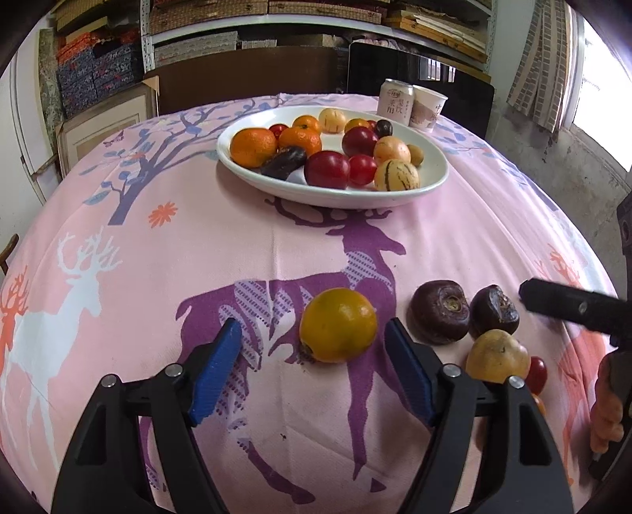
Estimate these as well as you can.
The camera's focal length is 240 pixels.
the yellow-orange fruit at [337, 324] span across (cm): 3.8
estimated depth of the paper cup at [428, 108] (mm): 350
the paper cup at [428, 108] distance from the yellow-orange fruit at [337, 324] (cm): 44.8
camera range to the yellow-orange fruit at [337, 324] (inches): 4.0
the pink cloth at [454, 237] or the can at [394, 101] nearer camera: pink cloth
